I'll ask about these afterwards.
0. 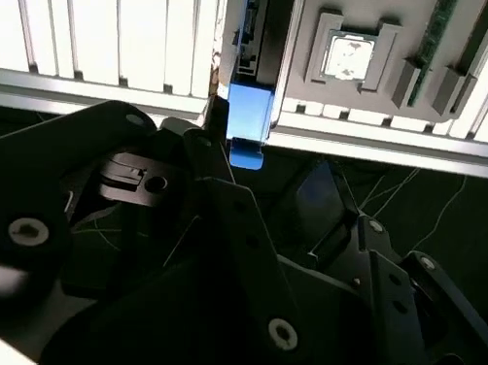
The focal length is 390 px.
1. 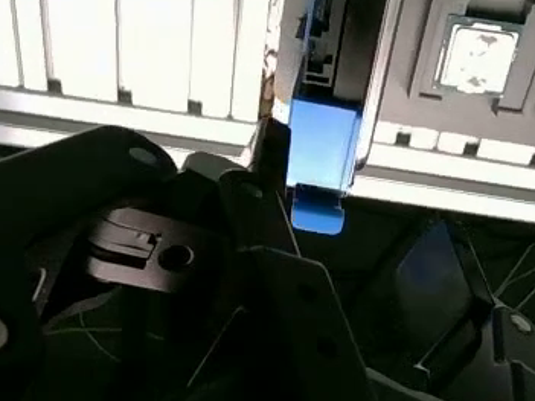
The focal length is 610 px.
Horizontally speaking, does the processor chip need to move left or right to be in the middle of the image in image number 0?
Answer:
Left.
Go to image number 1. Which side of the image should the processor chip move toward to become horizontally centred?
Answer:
Left.
